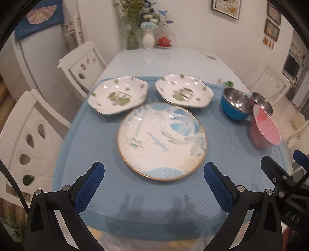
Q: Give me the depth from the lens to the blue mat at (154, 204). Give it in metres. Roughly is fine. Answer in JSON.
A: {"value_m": 0.18}
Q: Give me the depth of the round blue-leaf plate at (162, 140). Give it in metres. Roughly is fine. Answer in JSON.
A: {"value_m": 0.26}
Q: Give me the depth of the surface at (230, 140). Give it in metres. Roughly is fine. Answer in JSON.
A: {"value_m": 0.26}
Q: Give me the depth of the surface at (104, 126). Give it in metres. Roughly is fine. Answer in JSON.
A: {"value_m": 0.28}
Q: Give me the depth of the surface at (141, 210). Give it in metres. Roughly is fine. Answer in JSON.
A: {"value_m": 0.17}
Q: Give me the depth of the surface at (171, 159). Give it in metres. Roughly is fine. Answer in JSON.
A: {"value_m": 0.23}
